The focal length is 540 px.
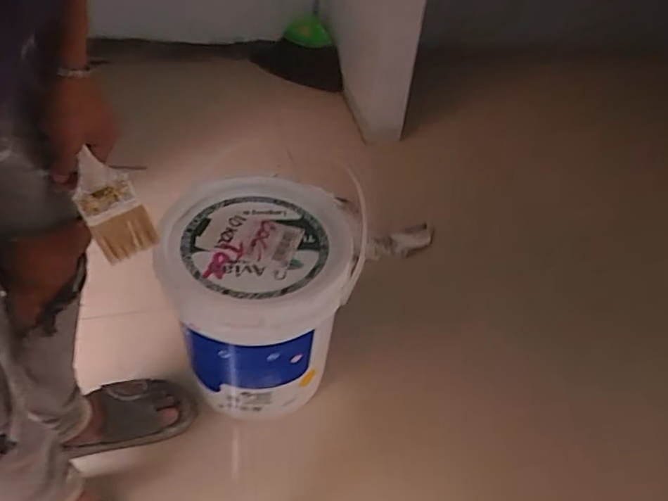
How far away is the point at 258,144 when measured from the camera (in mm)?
1838

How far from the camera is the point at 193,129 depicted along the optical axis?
6.234ft

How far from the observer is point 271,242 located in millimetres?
861

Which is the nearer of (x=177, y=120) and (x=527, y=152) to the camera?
(x=527, y=152)

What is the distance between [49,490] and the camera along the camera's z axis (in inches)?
29.33

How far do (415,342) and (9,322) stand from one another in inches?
32.56

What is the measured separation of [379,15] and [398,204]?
1.856 feet

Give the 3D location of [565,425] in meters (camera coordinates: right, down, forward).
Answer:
(0.156, 0.118, 0.361)

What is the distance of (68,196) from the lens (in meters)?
0.605

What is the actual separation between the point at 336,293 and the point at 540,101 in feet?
3.098

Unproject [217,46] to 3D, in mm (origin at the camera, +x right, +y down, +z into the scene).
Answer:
(-436, -765, 2010)

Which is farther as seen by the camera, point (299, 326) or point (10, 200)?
point (299, 326)

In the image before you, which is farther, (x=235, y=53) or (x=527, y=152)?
(x=235, y=53)

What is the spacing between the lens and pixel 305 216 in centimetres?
91.5

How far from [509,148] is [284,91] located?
86.7cm

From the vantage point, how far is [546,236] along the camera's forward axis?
1123mm

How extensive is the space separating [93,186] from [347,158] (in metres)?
1.225

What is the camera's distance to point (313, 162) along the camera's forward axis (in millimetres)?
1773

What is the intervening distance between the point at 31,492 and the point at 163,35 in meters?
1.730

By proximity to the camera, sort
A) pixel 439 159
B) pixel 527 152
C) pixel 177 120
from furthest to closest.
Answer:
1. pixel 177 120
2. pixel 439 159
3. pixel 527 152

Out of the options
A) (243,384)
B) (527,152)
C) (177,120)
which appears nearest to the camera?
(243,384)

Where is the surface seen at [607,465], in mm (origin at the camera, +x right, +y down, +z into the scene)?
(162, 128, 319)

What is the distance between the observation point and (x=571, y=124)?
129.1 centimetres
